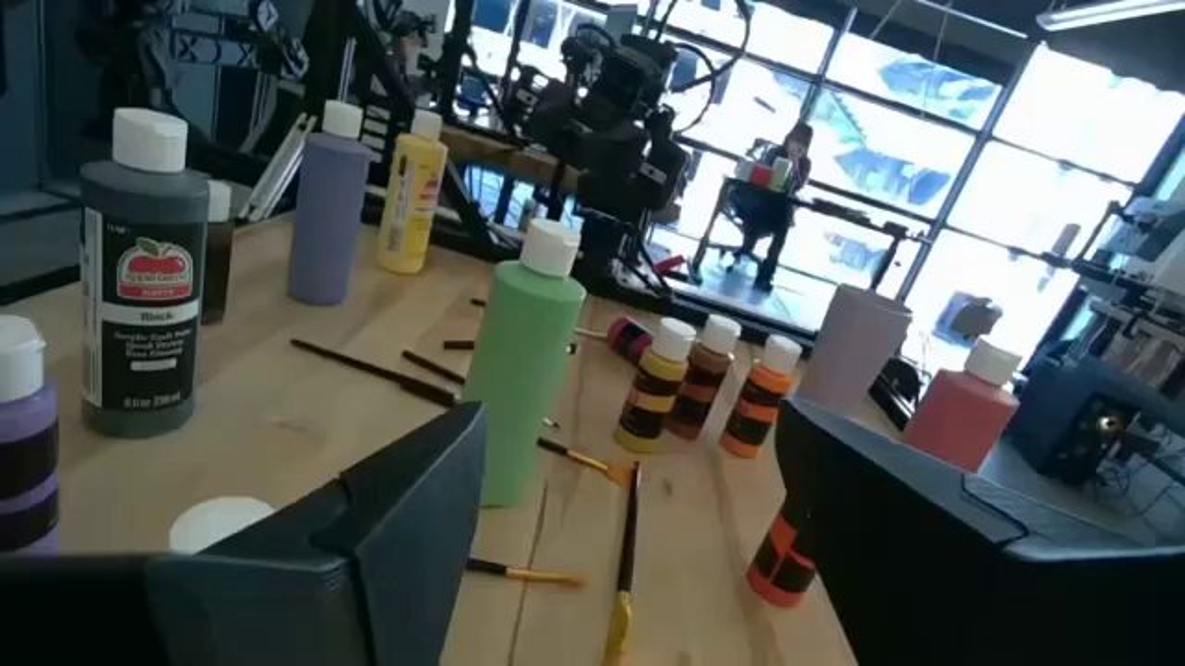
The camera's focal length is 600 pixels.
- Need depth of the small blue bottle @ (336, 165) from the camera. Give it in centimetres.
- 46.2 centimetres
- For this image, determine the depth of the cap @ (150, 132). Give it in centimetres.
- 26.4 centimetres
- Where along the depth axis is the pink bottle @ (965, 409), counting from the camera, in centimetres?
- 37.7 centimetres
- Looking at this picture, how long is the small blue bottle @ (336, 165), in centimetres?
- 16.3 centimetres
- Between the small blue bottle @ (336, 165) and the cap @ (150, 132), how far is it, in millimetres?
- 202 millimetres
